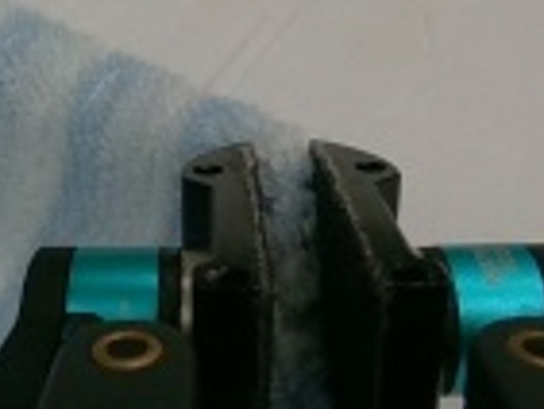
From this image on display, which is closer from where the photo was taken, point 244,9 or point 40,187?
point 40,187

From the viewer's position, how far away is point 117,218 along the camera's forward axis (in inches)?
4.89

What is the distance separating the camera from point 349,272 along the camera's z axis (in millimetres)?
89

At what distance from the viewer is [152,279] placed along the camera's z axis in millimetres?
81

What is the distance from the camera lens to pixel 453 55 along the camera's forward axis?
16.9 cm

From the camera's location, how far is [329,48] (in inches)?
6.70

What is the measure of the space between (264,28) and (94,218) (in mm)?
66

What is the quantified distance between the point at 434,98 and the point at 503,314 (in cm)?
8.8

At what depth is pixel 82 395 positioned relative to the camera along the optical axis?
0.200 ft

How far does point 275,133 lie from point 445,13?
76 millimetres

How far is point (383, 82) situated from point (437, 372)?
9.4 cm

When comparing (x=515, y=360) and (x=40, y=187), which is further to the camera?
(x=40, y=187)

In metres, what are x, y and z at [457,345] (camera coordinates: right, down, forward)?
(0.017, 0.013, 0.082)

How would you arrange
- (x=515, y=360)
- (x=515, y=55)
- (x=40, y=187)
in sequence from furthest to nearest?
(x=515, y=55) > (x=40, y=187) > (x=515, y=360)

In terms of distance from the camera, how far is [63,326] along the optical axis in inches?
3.08

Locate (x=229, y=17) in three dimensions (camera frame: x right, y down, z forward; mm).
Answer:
(-9, -39, 175)

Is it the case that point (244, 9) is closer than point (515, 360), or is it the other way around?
point (515, 360)

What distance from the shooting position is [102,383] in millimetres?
62

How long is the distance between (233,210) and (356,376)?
2.1cm

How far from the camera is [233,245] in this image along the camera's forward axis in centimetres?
8.4

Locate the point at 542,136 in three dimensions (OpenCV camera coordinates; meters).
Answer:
(0.049, -0.012, 0.159)

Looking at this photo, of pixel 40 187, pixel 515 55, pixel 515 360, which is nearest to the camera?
pixel 515 360
